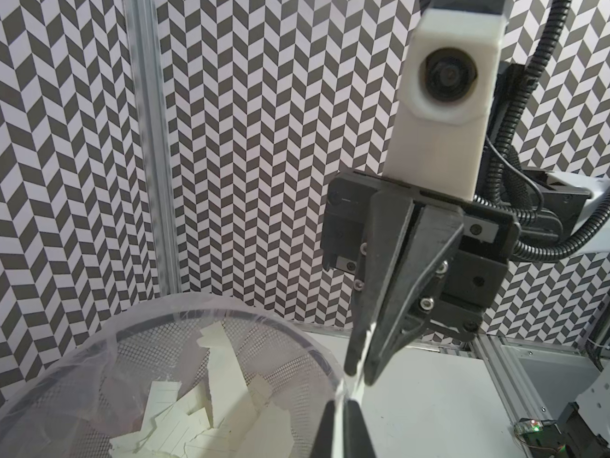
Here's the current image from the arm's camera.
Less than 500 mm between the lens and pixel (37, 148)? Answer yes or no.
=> Yes
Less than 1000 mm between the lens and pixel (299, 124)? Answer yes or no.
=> Yes
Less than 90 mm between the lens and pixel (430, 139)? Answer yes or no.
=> No
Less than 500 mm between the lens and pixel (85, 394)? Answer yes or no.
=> Yes
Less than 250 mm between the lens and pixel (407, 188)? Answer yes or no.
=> Yes
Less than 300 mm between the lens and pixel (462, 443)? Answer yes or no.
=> No
